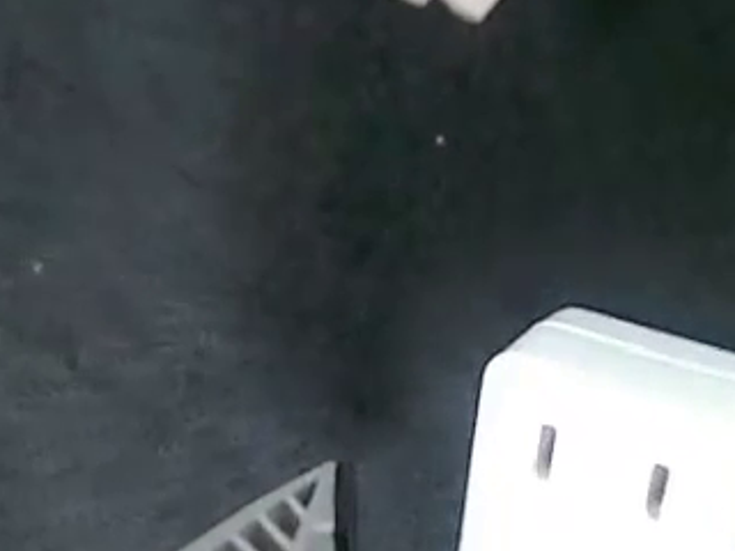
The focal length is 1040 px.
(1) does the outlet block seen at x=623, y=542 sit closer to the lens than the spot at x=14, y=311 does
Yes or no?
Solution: Yes
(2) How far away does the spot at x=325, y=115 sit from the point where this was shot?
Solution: Its depth is about 11.9 cm.
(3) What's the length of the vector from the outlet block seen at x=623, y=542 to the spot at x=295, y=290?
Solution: Approximately 4.8 cm.
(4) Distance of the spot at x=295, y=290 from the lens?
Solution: The camera is 12.5 cm from the spot at x=295, y=290.
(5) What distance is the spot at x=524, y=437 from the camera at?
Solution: 11.0 cm from the camera.
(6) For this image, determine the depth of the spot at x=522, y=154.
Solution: Somewhere near 11.8 cm.
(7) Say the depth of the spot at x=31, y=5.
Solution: It's about 11.7 cm away.
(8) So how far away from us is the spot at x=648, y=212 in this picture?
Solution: 12.0 cm, roughly.
